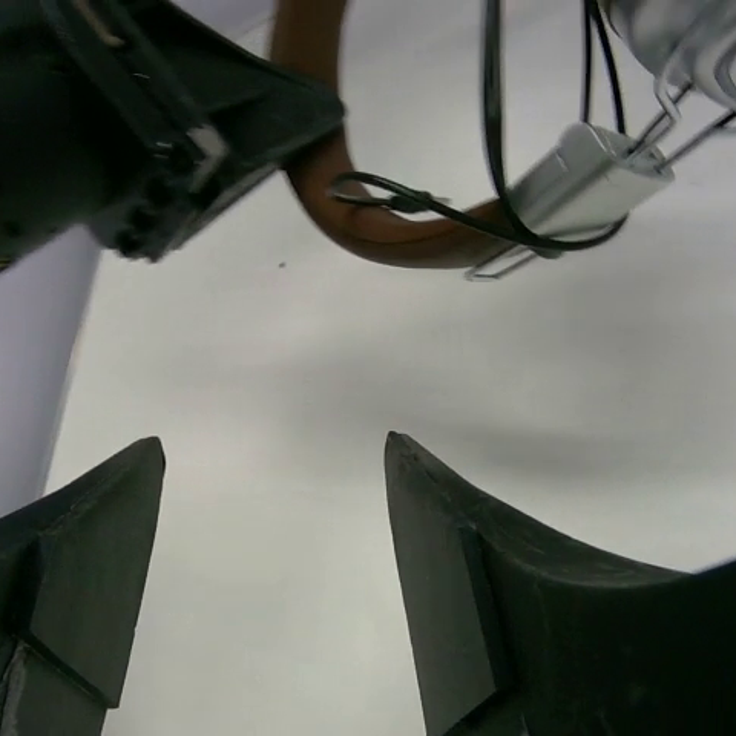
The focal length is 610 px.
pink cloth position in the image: not visible
